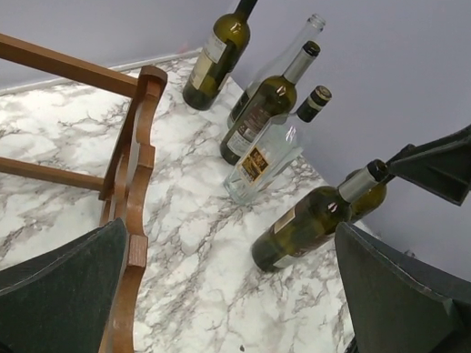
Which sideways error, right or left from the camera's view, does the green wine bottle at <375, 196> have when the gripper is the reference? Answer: Right
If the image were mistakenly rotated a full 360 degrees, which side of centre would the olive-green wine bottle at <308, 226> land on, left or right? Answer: Right
